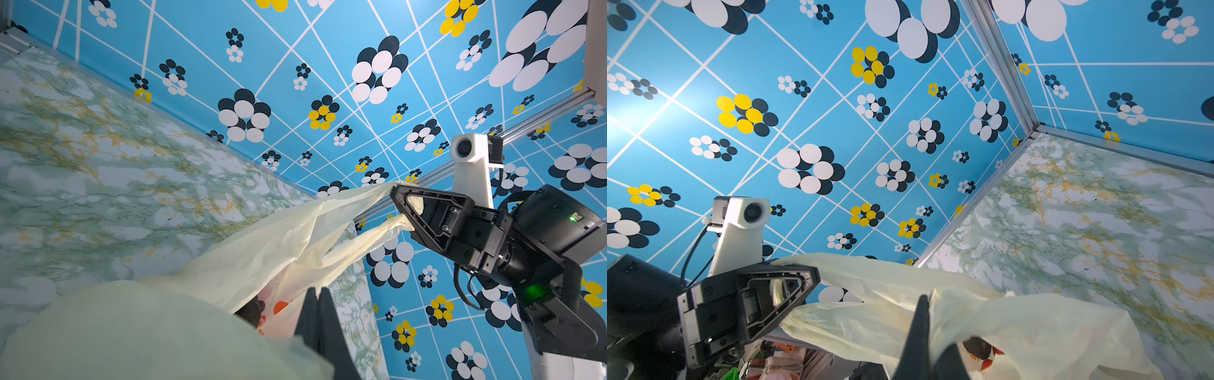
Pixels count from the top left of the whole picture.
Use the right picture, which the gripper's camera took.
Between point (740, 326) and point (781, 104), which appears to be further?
point (781, 104)

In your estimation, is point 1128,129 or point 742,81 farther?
point 1128,129

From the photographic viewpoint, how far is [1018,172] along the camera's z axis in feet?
2.14

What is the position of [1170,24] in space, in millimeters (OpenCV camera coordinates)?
(355, -220, 309)

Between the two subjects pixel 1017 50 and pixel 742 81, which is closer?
pixel 742 81

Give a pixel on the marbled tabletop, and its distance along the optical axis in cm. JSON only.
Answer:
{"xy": [1083, 230], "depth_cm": 45.7}

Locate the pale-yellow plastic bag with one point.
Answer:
(1034, 333)

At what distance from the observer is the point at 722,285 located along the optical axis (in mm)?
202

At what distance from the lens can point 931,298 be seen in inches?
3.46

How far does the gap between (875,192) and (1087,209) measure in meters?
0.53

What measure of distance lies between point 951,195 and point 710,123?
629 millimetres

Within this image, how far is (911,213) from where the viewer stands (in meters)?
0.70

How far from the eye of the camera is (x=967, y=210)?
720mm

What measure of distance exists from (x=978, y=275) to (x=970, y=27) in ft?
1.99

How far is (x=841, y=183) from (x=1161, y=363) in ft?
2.22

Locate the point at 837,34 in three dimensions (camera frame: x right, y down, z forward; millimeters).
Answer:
(-194, -299, 450)

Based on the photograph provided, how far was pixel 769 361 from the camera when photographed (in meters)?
0.73

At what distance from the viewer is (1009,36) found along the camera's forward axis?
54.7 centimetres

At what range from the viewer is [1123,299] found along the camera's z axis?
1.187ft
